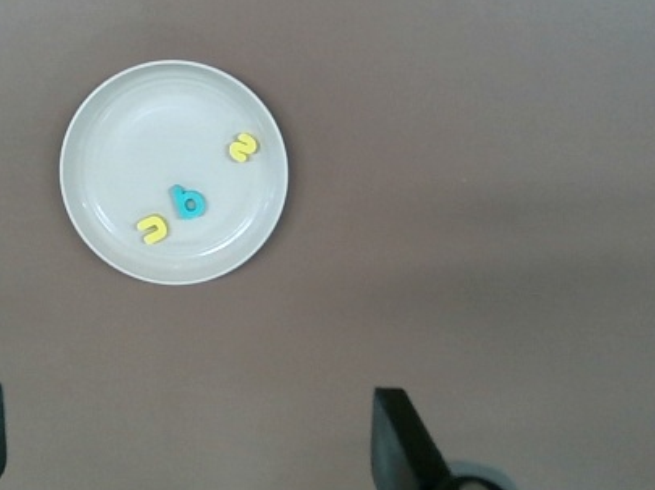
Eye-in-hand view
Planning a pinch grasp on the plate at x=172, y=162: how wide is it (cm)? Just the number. 19.7
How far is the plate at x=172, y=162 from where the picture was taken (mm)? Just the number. 561
